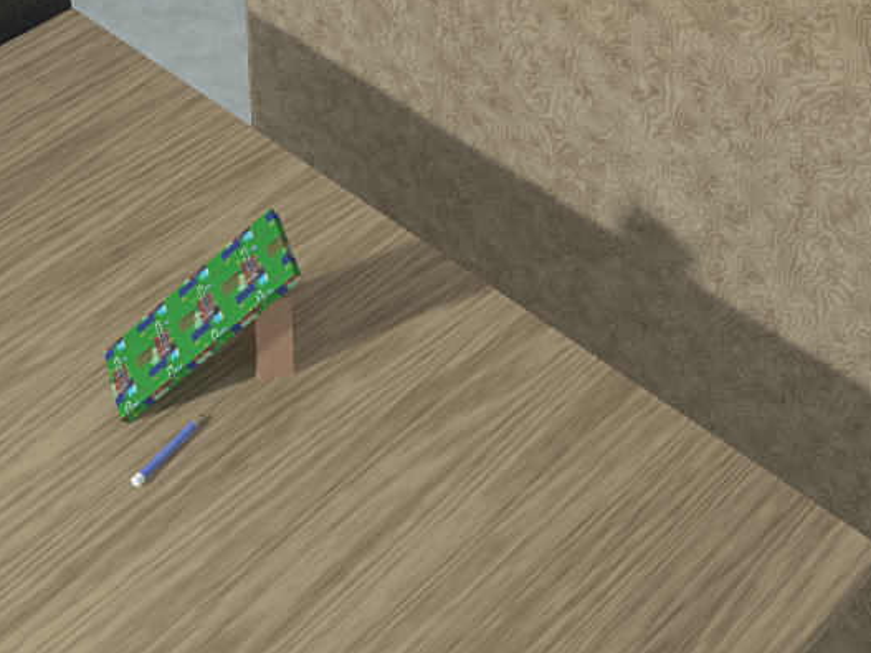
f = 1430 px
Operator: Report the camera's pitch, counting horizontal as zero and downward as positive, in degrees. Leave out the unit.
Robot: 48
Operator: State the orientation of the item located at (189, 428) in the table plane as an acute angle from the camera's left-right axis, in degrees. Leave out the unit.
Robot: 57
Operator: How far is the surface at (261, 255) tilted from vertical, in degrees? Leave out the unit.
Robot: 49
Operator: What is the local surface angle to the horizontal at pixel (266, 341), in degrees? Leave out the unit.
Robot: 90
